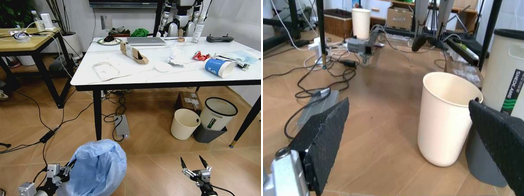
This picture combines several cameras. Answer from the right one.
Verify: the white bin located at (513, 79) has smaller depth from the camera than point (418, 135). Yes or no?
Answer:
yes
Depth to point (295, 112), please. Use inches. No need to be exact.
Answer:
28
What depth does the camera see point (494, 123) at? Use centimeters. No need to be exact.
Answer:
9
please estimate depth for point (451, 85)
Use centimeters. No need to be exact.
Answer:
64
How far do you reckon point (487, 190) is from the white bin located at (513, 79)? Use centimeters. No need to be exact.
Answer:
34
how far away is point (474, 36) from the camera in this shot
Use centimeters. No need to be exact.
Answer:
226
